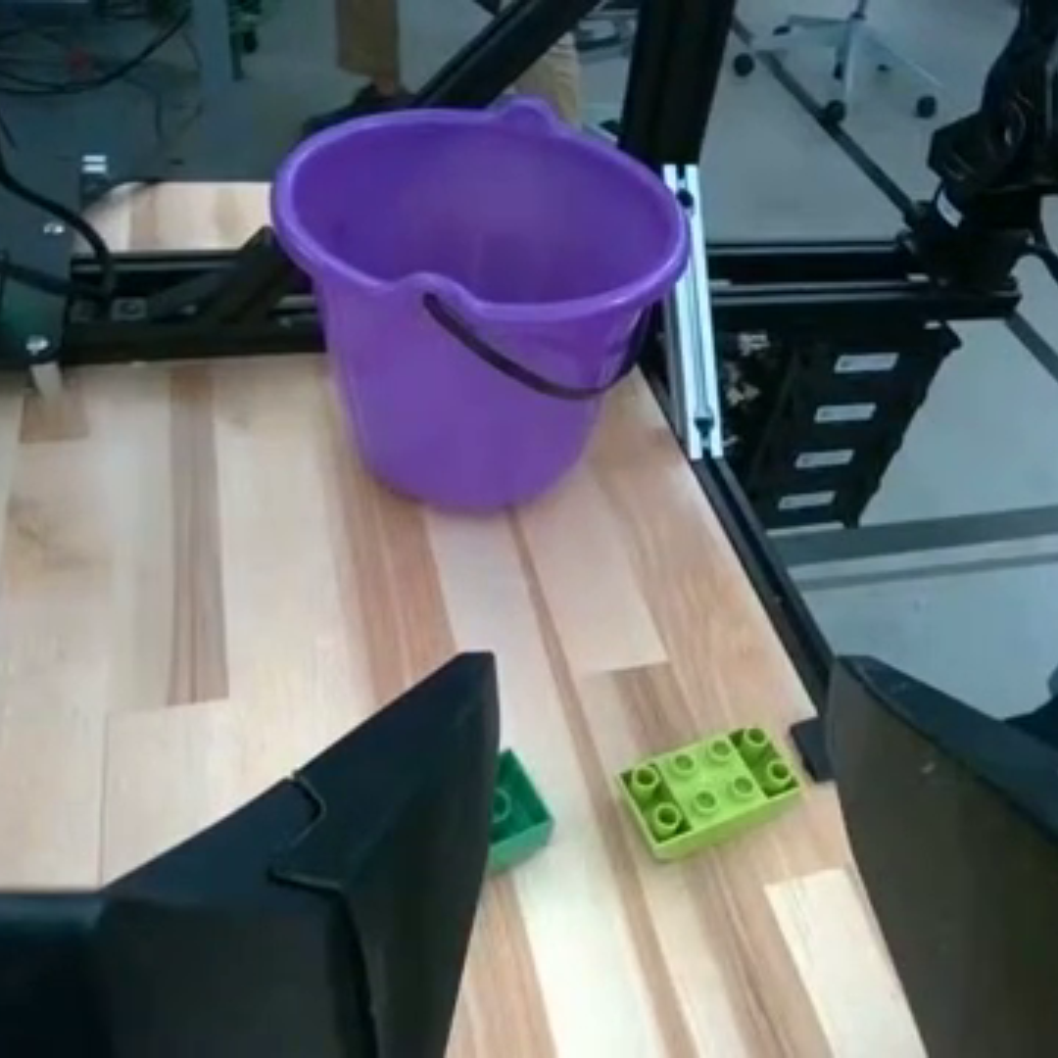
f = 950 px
**After the dark green brick @ (518, 809) and the light green brick @ (715, 792) trade places, the dark green brick @ (518, 809) ends up on which side of where it started in the image, right or left?
(A) left (B) right**
(B)

**If a vertical line swept across the image from left to right, which would it hit last: the light green brick @ (715, 792) or the dark green brick @ (518, 809)?
(A) the dark green brick (B) the light green brick**
(B)

